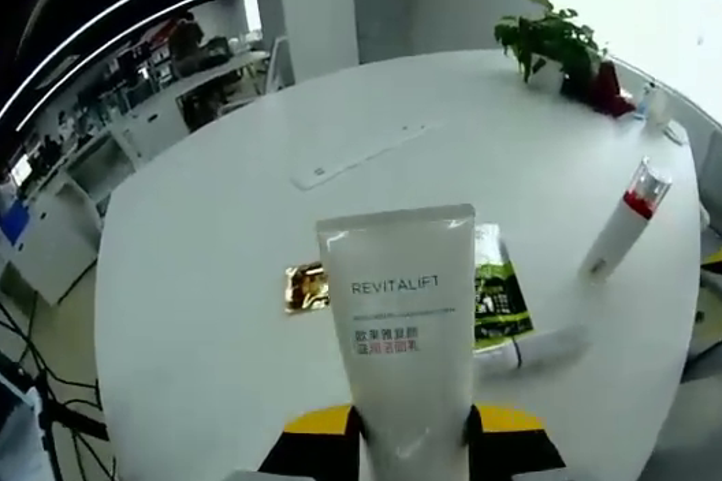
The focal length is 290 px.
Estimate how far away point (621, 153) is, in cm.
51.5
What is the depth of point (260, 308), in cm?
29.7
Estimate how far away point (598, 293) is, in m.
0.295
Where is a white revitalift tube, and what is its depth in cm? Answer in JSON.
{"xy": [402, 357], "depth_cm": 9.8}
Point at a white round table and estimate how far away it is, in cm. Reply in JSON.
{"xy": [203, 302], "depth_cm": 30.3}
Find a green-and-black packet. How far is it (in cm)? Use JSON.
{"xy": [499, 289], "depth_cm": 30.0}
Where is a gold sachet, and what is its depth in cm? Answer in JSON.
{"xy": [306, 284], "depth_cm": 31.2}
